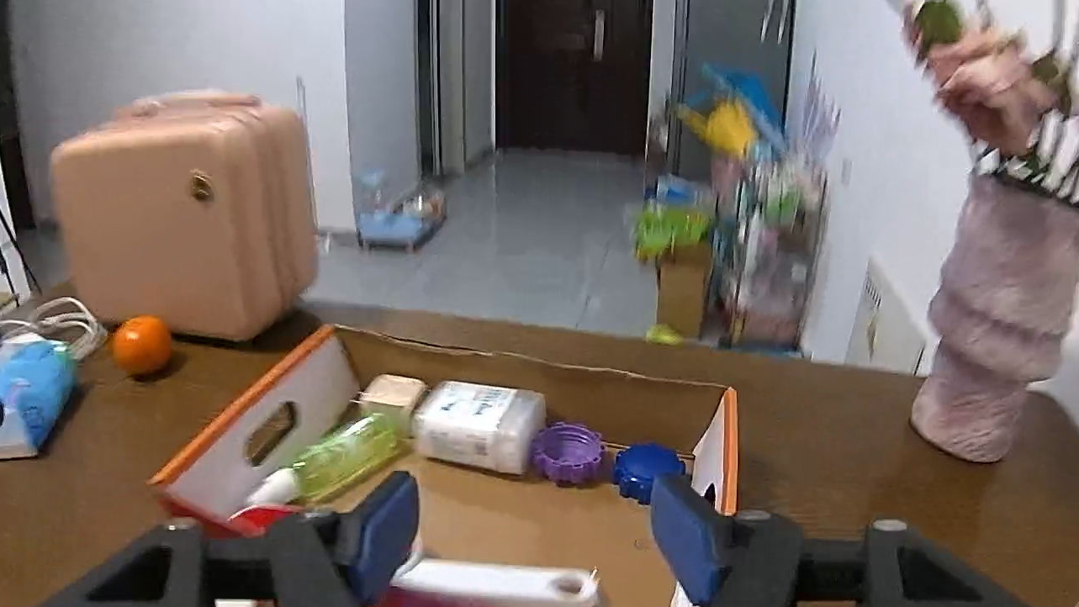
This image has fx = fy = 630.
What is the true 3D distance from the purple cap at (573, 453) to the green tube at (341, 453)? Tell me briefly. Approximately 16.8cm.
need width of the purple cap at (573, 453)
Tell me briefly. Around 5.4cm, I'd say.
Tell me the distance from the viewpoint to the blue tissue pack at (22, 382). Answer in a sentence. Its depth is about 43.5cm.
